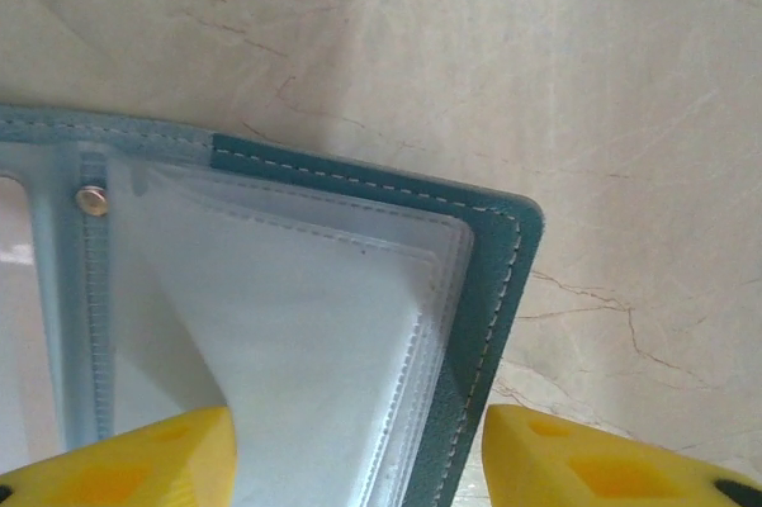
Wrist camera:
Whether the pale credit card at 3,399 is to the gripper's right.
no
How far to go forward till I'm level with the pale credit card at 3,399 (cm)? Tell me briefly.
Roughly 1.0 centimetres.
